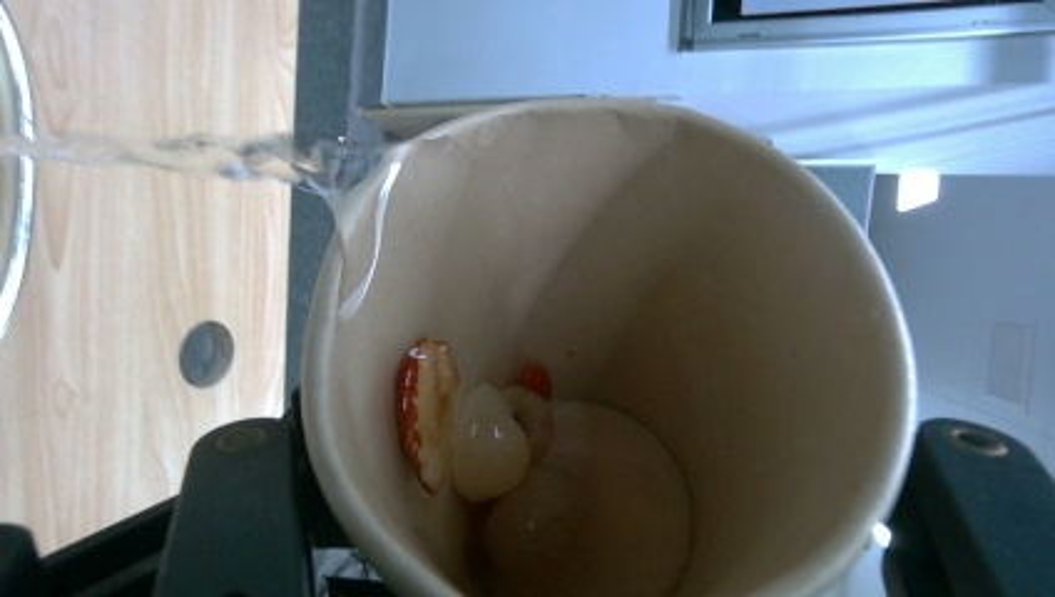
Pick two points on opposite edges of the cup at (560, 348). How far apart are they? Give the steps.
Real size ≈ 7.8 cm
Endpoints: (304, 348), (909, 348)
Size in the image = 909 − 304 = 605 px
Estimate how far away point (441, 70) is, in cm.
150.6
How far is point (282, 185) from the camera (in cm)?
46.1
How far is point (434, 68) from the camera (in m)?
1.512
